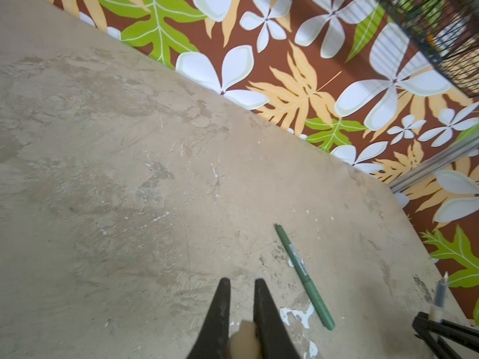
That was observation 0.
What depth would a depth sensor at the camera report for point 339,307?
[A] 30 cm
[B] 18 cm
[A]
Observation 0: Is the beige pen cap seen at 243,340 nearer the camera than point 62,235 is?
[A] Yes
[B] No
[A]
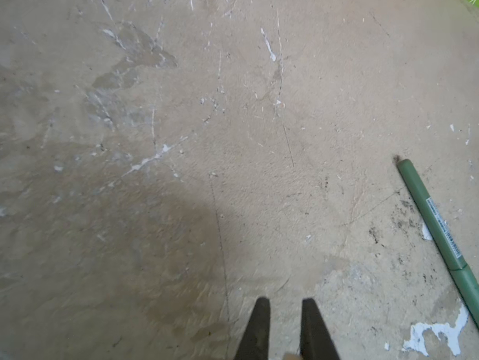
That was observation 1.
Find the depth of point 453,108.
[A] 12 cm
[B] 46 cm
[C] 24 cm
[C]
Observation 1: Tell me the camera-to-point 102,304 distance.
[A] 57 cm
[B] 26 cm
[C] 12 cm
[C]
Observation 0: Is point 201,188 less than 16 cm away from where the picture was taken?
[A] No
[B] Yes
[A]
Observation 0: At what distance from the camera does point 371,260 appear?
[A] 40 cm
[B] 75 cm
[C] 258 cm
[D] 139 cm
[A]
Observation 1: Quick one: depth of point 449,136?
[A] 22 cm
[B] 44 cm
[A]
